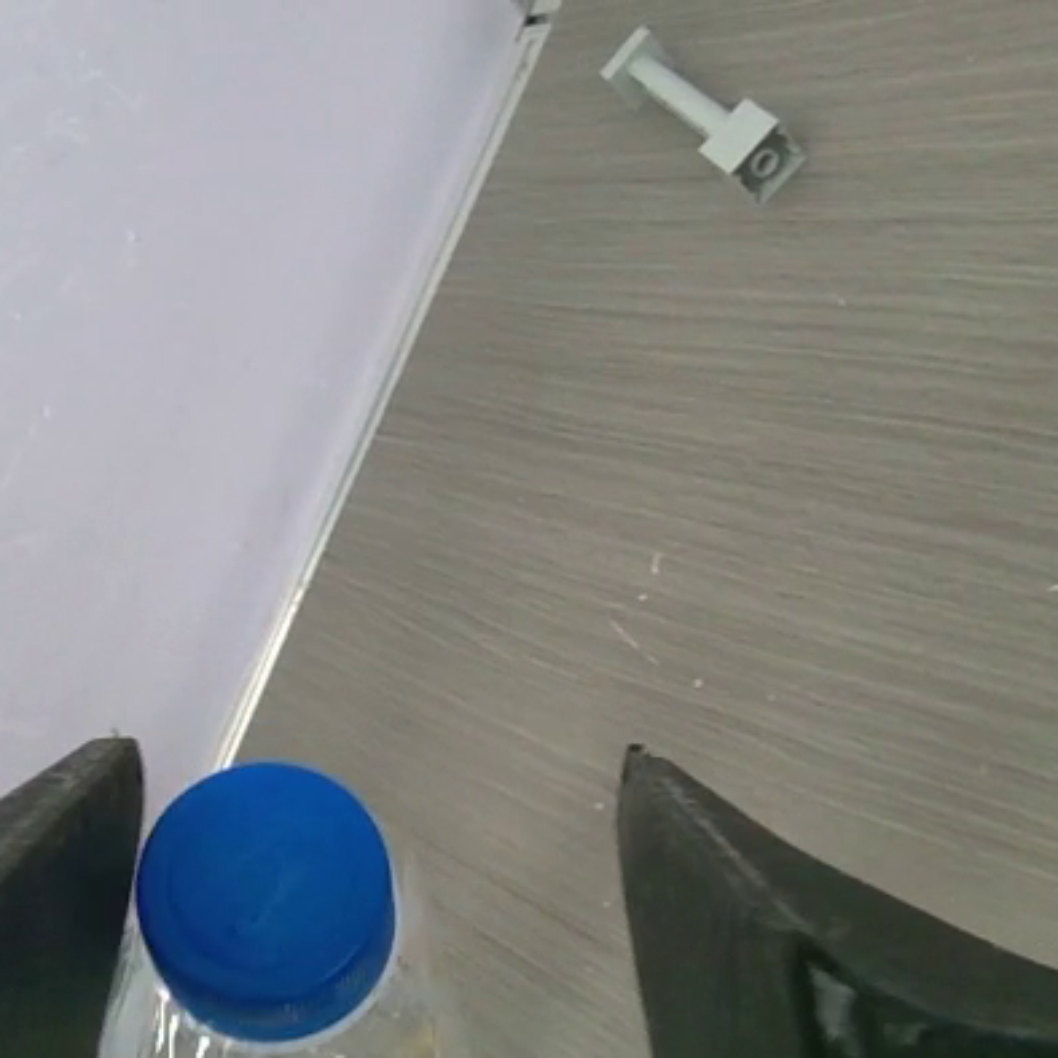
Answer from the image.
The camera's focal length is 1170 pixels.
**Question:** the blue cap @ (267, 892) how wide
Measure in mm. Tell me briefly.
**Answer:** Approximately 28 mm.

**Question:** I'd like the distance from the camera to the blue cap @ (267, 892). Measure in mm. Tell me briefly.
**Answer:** Looks like 126 mm.

